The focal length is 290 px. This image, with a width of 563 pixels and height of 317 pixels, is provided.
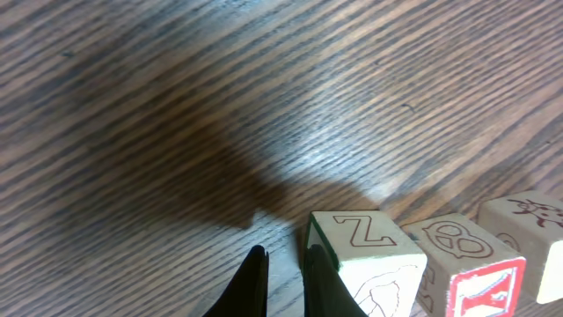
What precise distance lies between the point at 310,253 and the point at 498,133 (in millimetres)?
94

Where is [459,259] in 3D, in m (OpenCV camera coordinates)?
(0.063, 0.035, 0.100)

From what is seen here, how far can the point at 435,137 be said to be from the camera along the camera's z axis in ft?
0.363

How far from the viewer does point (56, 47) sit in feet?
0.254

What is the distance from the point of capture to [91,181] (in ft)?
0.298

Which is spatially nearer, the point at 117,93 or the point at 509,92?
the point at 117,93

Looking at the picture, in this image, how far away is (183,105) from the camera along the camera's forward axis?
0.089m

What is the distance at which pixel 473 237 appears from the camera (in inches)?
4.31

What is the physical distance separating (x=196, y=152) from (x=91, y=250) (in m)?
0.051

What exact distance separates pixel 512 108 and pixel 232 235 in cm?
12.2

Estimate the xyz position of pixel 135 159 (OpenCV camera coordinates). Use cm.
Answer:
(-4.7, 0.0, 9.1)

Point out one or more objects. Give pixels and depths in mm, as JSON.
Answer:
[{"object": "cream block", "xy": [528, 224], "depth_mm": 109}]

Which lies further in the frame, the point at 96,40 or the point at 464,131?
the point at 464,131

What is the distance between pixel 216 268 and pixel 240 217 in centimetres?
2.4

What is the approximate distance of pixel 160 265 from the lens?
4.17 inches

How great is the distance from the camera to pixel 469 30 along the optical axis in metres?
0.099

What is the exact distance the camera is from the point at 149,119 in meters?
0.088
